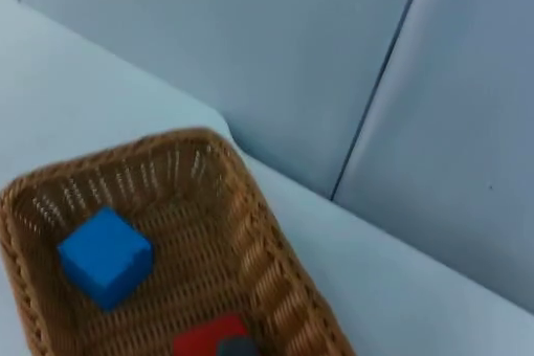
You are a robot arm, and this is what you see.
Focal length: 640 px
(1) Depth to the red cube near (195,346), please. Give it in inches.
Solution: 17 inches
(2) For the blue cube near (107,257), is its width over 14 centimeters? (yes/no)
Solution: No
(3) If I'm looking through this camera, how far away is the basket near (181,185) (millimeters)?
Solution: 547 millimeters
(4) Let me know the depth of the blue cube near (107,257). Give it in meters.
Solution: 0.46 meters
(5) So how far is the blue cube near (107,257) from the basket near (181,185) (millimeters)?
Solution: 113 millimeters
